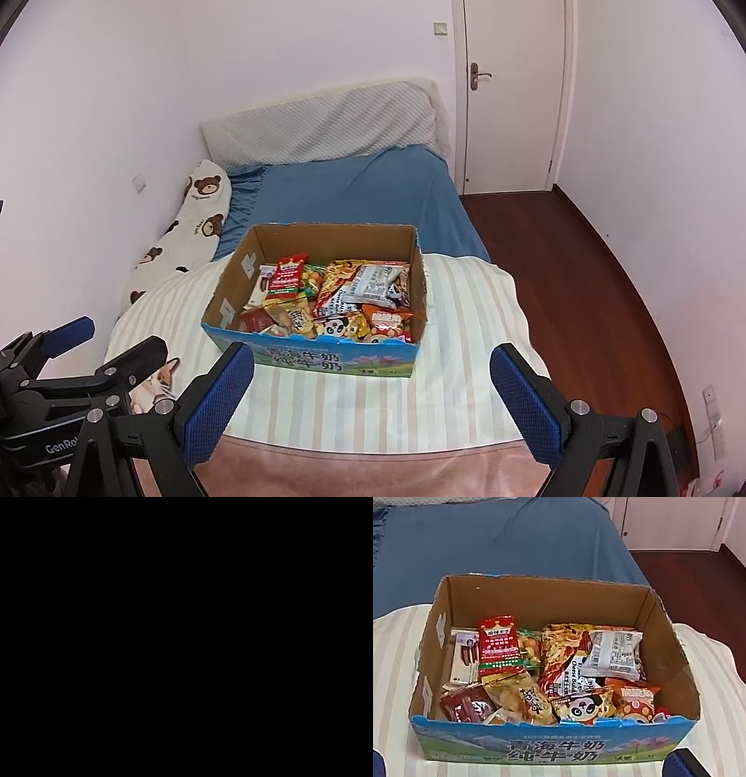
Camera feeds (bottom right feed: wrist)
**30 mm: is the red packet @ (499,645) wider than that?**
Yes.

